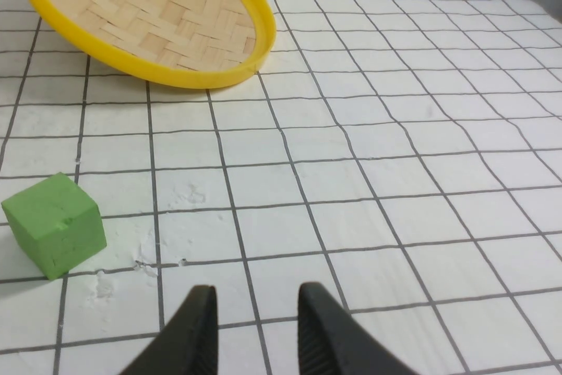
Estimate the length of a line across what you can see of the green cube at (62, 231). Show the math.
True size ≈ 4.7 cm
Endpoints: (32, 185), (82, 262)
Size in pixels = sqrt((82 - 32)^2 + (262 - 185)^2) = 92 px
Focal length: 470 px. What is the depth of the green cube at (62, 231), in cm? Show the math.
Distance from the camera = focal length * true size / size in pixels = 470 * 4.7 / 92 = 24.0 cm
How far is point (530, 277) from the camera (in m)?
0.272
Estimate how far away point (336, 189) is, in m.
0.312
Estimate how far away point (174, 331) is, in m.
0.092
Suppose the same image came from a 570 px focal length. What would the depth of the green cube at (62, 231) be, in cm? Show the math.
Distance from the camera = focal length * true size / size in pixels = 570 * 4.7 / 92 = 29.1 cm
